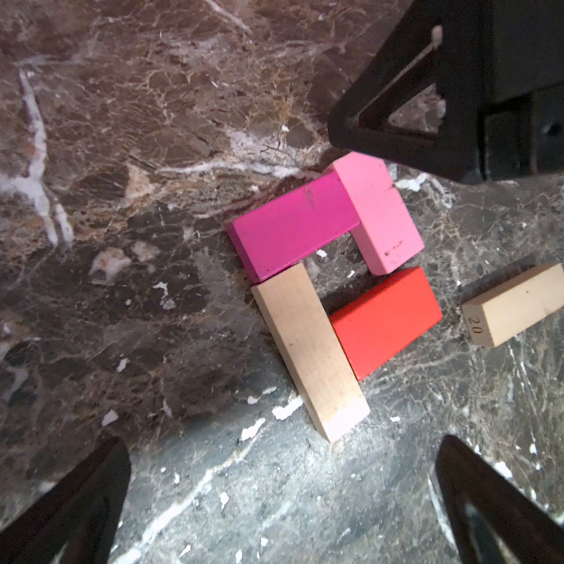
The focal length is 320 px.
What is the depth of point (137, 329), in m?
0.14
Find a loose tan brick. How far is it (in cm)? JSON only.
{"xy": [517, 306], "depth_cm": 18.8}
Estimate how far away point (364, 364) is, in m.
0.15
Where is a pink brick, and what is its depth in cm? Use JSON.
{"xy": [377, 210], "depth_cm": 16.4}
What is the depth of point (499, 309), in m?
0.18
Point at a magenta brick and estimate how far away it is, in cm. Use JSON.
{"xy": [294, 226], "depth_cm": 14.9}
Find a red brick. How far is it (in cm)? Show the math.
Location: (386, 322)
Edges: (368, 291), (405, 347)
Apparent size = √((405 − 368)² + (347 − 291)²) = 67 px
Physical size ≈ 3.3 cm
Depth = focal length × physical size ÷ apparent size = 320 × 3.3 ÷ 67 = 15.8 cm
